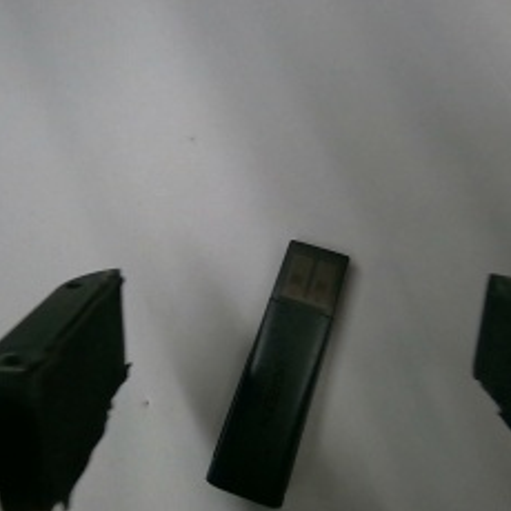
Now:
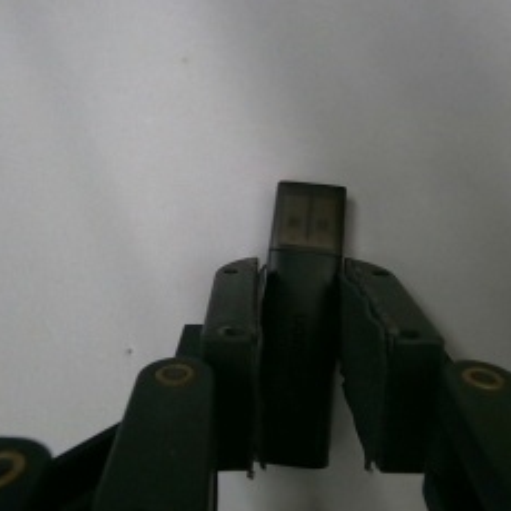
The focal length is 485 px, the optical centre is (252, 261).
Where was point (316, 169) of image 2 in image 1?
[314, 232]
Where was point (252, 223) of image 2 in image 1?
[256, 283]
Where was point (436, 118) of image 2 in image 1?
[422, 183]
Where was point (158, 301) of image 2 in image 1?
[172, 356]
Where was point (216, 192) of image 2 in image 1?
[224, 255]
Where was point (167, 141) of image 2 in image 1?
[179, 210]
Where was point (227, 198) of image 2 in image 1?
[234, 261]
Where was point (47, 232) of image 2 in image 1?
hidden
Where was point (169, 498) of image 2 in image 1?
on the gripper
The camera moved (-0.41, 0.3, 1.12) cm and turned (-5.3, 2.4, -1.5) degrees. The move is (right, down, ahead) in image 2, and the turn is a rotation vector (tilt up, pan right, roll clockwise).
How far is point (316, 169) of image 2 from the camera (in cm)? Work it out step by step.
In image 1: (314, 232)
Lens distortion: small
Without the rotation = (314, 232) rotated by (5.3, -2.4, 1.5) degrees = (295, 188)
Parallax in x = 295 − 316 = -21 px
Pixels from centre = 295 − 252 = 43 px
Depth = (focal length × move right − pixels from centre × move ahead) ÷ parallax = (485 × (-0.41) − 43 × 1.12) ÷ (-21) = (-198.85 − 48.16) ÷ (-21) = -247.01 ÷ (-21) = 11.8 cm
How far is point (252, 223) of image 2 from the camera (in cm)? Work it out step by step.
In image 1: (256, 283)
Lens distortion: small
Without the rotation = (256, 283) rotated by (5.3, -2.4, 1.5) degrees = (236, 238)
Parallax in x = 236 − 252 = -16 px
Pixels from centre = 236 − 252 = -16 px
Depth = (focal length × move right − pixels from centre × move ahead) ÷ parallax = (485 × (-0.41) − (-16) × 1.12) ÷ (-16) = (-198.85 − (-17.92)) ÷ (-16) = -180.93 ÷ (-16) = 11.3 cm
